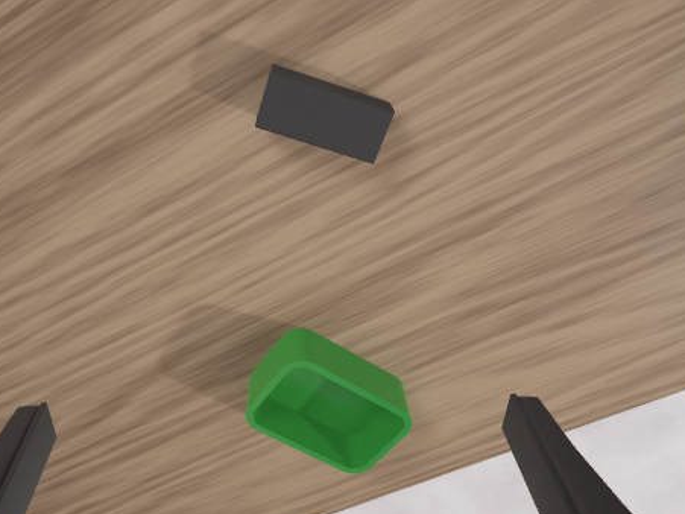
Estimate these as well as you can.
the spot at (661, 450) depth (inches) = 18.4
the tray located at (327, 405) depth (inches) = 16.4
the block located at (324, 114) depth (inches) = 11.6
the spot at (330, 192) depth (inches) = 13.3
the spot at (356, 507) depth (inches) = 18.9
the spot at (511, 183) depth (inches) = 13.6
